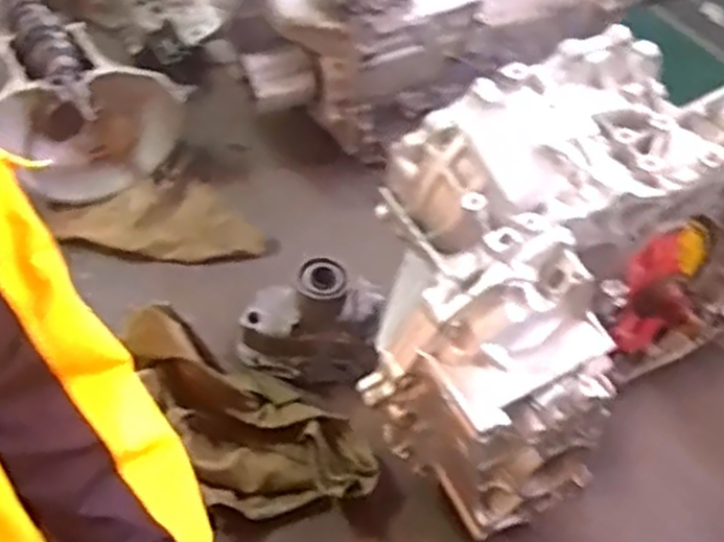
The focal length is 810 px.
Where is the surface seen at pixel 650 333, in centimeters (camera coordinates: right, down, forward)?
(34.3, 7.5, 97.3)

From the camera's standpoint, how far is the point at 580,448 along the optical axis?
803 mm

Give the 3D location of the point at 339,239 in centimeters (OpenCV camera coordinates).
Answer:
(-3.3, -4.5, 118.0)

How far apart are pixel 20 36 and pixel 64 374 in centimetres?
87.4

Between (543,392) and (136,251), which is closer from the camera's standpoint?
(543,392)

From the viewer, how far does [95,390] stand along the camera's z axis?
642mm

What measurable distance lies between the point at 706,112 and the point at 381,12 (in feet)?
1.448

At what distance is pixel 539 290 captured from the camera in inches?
27.64

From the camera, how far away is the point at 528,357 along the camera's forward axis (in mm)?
716

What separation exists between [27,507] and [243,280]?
55.6 cm

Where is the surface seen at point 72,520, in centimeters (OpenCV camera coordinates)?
(-22.5, 19.4, 62.6)

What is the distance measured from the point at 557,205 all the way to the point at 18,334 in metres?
0.459

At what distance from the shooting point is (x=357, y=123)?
4.117ft

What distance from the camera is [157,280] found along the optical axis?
1127 millimetres

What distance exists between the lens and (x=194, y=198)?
4.055 feet

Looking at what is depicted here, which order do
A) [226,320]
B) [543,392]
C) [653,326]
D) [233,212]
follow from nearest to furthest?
[543,392] < [653,326] < [226,320] < [233,212]

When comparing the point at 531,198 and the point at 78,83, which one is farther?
the point at 78,83

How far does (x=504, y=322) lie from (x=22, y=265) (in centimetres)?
39.0

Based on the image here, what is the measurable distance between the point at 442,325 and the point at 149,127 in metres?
0.760

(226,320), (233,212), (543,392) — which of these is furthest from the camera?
(233,212)

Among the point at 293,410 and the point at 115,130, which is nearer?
the point at 293,410

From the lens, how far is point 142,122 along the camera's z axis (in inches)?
50.67

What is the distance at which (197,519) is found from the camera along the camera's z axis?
690mm
